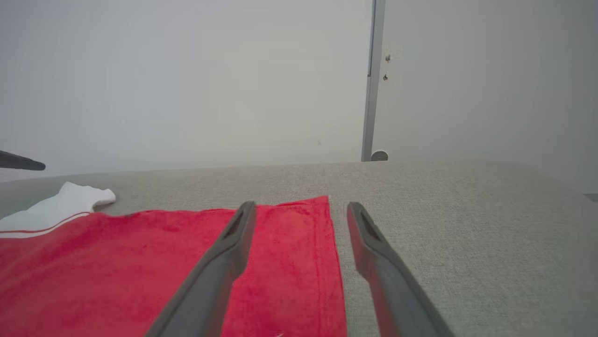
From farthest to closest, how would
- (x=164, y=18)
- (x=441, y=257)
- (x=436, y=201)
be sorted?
1. (x=164, y=18)
2. (x=436, y=201)
3. (x=441, y=257)

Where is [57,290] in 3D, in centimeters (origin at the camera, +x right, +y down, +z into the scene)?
(-20.8, 10.6, 18.9)

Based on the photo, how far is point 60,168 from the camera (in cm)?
63.5

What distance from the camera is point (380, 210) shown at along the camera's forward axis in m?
0.255

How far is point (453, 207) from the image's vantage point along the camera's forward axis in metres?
0.254

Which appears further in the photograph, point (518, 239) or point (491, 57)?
point (491, 57)

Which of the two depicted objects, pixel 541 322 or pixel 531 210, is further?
pixel 531 210

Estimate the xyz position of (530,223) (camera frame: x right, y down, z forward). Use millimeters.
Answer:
(236, 57, 227)

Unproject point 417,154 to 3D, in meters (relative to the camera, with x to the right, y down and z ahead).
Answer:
(0.333, -0.038, 0.641)

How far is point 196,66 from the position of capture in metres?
0.479

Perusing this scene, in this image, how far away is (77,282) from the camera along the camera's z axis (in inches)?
7.69

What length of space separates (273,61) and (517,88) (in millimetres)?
580

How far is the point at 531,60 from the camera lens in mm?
500

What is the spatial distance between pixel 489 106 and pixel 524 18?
0.193m

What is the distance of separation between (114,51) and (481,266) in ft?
2.245

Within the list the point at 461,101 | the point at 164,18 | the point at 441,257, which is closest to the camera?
the point at 441,257

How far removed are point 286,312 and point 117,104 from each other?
0.608 metres

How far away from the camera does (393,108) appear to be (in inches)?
22.95

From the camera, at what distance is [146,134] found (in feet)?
1.862

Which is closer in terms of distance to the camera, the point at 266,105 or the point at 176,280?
the point at 176,280

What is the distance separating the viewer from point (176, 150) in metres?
0.585

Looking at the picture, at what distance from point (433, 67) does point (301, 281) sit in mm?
565

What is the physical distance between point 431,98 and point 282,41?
38.6 cm
